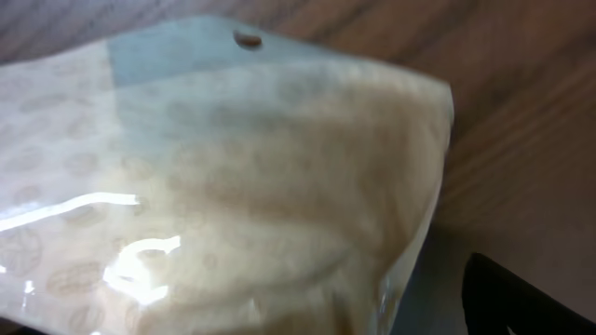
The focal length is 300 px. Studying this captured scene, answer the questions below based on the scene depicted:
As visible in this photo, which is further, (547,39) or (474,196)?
(474,196)

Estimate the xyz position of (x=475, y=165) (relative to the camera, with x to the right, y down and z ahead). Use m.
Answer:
(0.079, -0.001, 0.136)

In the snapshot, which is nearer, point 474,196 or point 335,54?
point 335,54

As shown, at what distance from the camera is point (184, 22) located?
95 mm

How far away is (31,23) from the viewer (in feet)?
0.291

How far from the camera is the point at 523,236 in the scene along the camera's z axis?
0.520ft

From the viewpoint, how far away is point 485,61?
0.119m

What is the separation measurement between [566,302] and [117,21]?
10.75 inches

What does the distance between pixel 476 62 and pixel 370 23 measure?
0.048m

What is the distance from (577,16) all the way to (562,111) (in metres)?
0.039

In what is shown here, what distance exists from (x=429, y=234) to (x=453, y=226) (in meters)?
0.012

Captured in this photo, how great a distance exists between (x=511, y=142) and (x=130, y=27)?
15.7 cm

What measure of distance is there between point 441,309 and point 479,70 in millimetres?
128

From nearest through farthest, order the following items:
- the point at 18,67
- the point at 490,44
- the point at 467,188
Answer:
the point at 18,67 < the point at 490,44 < the point at 467,188

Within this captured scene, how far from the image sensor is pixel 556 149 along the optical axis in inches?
5.56

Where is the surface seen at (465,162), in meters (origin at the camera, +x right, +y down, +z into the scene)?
(0.074, -0.002, 0.135)

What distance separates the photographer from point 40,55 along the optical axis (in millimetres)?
92

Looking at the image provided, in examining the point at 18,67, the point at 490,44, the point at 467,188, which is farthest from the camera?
the point at 467,188

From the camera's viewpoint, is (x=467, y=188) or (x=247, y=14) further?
(x=467, y=188)

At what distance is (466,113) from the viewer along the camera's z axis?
12.6 centimetres

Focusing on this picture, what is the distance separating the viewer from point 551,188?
0.150 meters

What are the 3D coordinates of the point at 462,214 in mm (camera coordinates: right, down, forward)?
(78, 23, 145)

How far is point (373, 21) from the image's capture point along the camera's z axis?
0.347 feet
